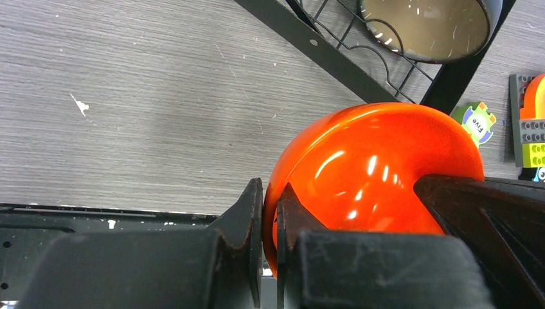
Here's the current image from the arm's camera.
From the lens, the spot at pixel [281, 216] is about 9.5 cm away.
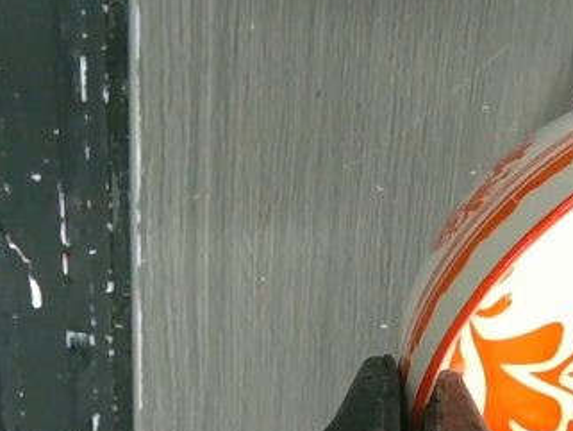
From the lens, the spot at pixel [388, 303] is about 41.1 cm away.
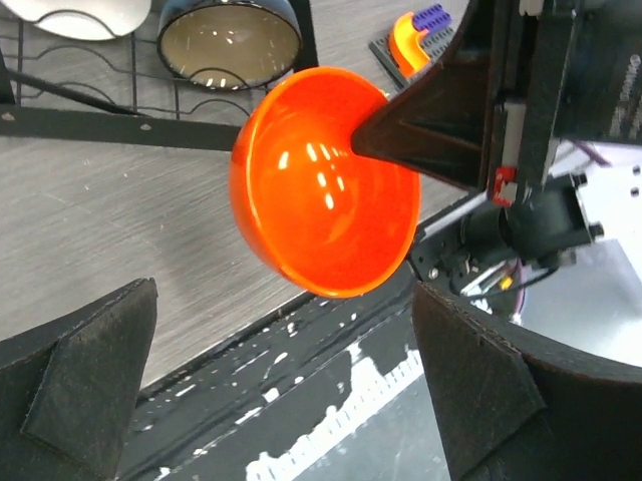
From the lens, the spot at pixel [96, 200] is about 36.1 cm away.
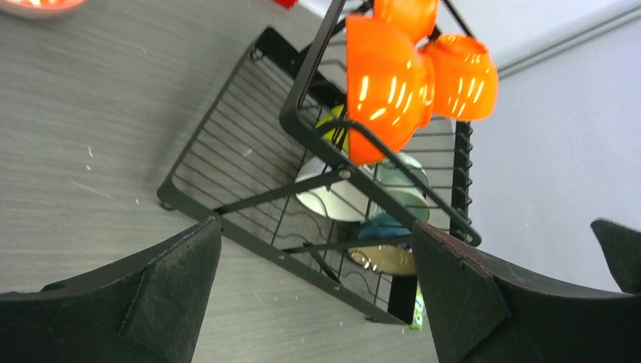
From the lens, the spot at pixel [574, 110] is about 76.6 cm away.
